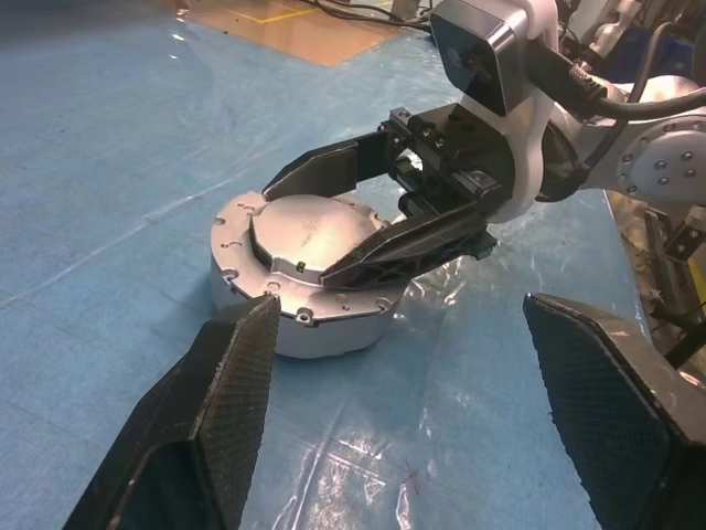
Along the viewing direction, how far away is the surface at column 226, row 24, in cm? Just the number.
60.6
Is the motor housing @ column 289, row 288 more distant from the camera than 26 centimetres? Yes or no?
no
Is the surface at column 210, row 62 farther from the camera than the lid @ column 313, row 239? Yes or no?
yes
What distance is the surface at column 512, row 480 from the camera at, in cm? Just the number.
16.9
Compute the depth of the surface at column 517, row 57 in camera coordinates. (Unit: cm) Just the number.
15.6
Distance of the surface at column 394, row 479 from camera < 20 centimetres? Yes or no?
yes
